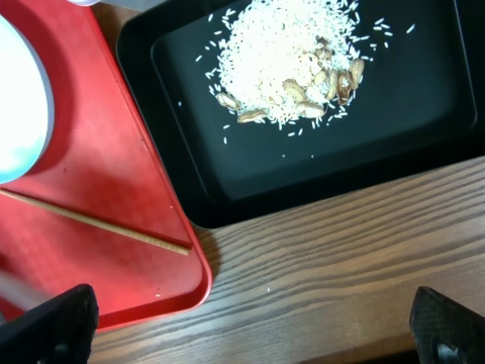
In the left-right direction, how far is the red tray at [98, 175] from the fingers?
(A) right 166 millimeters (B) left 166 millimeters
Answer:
(B) left 166 millimeters
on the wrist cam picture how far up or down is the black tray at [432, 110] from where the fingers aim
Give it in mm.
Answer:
up 12 millimeters
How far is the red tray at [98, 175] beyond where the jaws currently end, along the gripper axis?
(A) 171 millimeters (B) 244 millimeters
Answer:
(B) 244 millimeters
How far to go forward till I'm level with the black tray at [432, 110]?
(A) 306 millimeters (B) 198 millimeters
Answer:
(B) 198 millimeters
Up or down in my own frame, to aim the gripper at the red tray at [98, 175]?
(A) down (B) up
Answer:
(A) down
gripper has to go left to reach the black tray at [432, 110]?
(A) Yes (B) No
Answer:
(B) No
